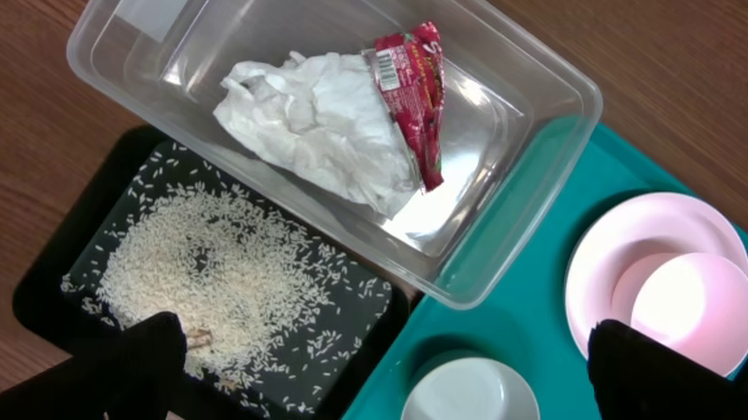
Does the black tray near (50, 313) appear on the left or right relative to the tool tip?
[1] left
[2] right
Answer:
[1] left
What's the horizontal offset of the pink plate near (662, 223) from the tool tip in this view?
[1] right by 259 millimeters
[2] left by 259 millimeters
Answer:
[1] right by 259 millimeters
For alignment with the teal tray near (513, 328), would you move the gripper left or right?
[1] right
[2] left
Answer:
[1] right
